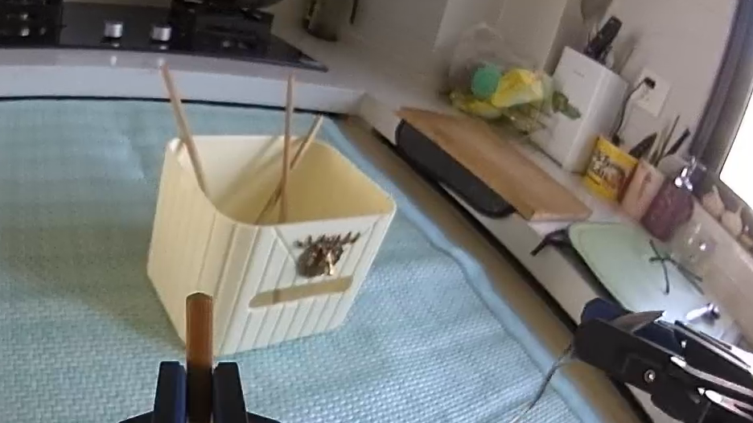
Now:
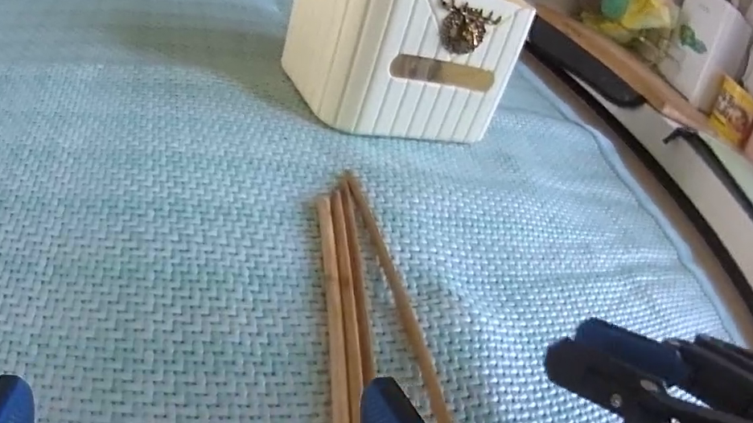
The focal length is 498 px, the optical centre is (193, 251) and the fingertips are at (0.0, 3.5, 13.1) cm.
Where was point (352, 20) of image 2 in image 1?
[212, 267]
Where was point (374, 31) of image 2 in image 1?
[234, 284]
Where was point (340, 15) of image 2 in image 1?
[200, 259]
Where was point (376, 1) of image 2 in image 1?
[237, 260]
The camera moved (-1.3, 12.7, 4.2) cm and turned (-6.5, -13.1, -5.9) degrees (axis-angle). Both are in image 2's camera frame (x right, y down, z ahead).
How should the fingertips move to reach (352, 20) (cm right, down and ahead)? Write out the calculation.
Match in image 1: (212, 267)
Lens distortion: too large to triangulate
Estimated depth ≈ 28.0 cm
Right of the camera ≈ 10.1 cm
Down from the camera ≈ -14.6 cm
Offset = (right, down, depth) - fingertips = (10.1, -14.6, 28.0) - (0.0, 3.5, 13.1) = (10.1, -18.1, 14.9) cm
If I closed now, would that point be between the fingertips? no
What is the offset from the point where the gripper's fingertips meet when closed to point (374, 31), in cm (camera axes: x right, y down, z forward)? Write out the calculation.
Match in image 1: (234, 284)
Lens distortion: too large to triangulate
Estimated depth ≈ 27.6 cm
Right of the camera ≈ 11.3 cm
Down from the camera ≈ -13.8 cm
Offset = (right, down, depth) - fingertips = (11.3, -13.8, 27.6) - (0.0, 3.5, 13.1) = (11.3, -17.3, 14.5) cm
If I closed now, would that point be between the fingertips? no
